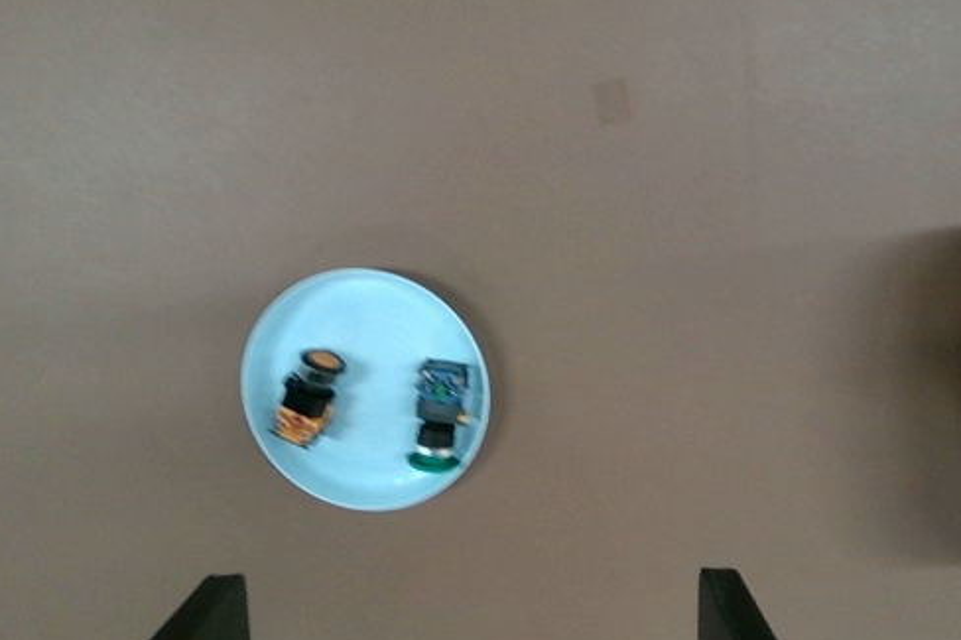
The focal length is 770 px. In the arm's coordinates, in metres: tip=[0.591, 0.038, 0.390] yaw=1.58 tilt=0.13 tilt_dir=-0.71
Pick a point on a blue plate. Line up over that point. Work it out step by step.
Blue plate: pixel (386, 323)
Going straight down, the gripper lands at: (559, 280)
Gap right in the image ≈ -0.128 m
Gap up in the image ≈ -0.031 m
Image right, in the arm's axes = (cos(yaw), sin(yaw)) = (cos(1.58), sin(1.58)) = (-0.009, 1.000)
Image up, in the arm's axes = (-sin(yaw), cos(yaw)) = (-1.000, -0.009)
Move = gap right × image right + gap up × image up = -0.128 × (-0.009, 1.000) + (-0.031) × (-1.000, -0.009) = (0.032, -0.128) m
Goal = tip + move = (0.591, 0.038) + (0.032, -0.128) = (0.623, -0.090) m
Distance to move = √(0.032² + (-0.128)²) = 0.132 m
Lined up to begin with (within 0.02 m)? 0.132 ≥ 0.02, so no
